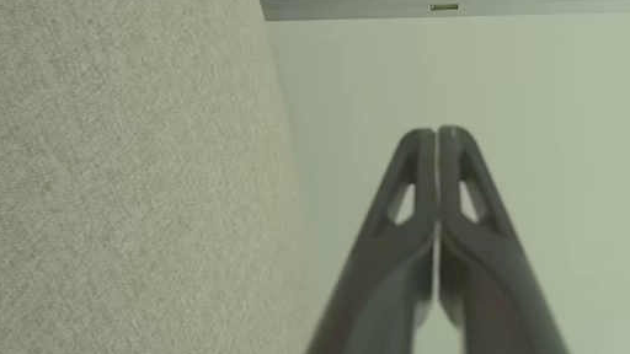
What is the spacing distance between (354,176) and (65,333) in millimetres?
725

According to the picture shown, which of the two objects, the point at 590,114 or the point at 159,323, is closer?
the point at 159,323

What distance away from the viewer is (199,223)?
1.064ft

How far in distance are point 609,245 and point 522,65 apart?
355 millimetres

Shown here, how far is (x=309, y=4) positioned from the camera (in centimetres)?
77.7

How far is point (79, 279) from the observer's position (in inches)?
9.36

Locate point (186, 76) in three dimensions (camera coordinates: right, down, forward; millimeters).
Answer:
(-62, -50, 305)

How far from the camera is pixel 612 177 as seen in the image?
83.7cm

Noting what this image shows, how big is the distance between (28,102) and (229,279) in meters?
0.177

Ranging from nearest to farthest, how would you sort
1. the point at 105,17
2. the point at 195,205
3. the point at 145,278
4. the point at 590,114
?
the point at 105,17 < the point at 145,278 < the point at 195,205 < the point at 590,114

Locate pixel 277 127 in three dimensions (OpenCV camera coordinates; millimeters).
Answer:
(-25, -36, 433)

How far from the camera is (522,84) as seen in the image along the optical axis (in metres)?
0.781

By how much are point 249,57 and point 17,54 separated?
0.185m

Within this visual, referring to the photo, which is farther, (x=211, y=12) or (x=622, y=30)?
(x=622, y=30)

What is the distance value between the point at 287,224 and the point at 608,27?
50.9cm

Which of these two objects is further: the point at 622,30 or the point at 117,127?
the point at 622,30

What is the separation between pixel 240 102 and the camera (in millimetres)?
368

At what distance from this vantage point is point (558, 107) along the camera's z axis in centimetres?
78.9

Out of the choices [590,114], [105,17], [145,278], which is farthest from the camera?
[590,114]

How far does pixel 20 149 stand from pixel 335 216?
806mm

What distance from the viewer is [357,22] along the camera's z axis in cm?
78.3

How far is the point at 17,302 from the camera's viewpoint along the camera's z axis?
212mm

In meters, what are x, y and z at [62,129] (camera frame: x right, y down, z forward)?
(-0.087, -0.017, 0.224)
